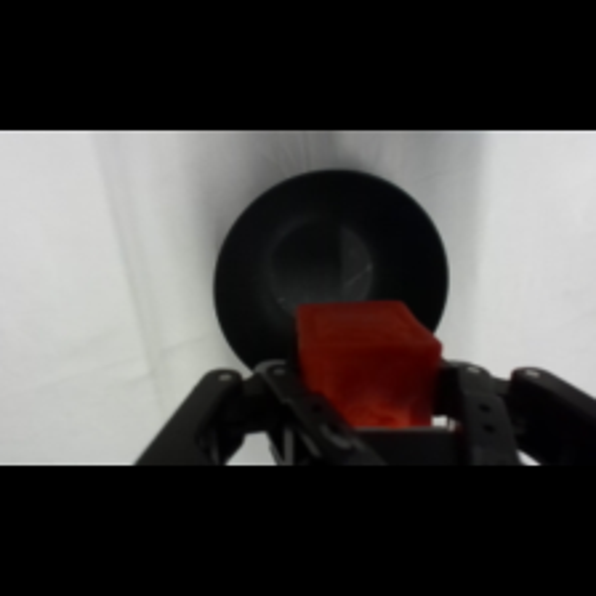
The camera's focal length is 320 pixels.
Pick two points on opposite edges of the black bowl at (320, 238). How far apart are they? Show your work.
Real size: about 16.5 cm
Edges: (216, 283), (438, 237)
Apparent size = sqrt((438 - 216)^2 + (283 - 237)^2) = 227 px
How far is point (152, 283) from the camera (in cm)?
29.3
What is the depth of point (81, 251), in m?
0.28
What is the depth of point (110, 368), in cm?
31.4
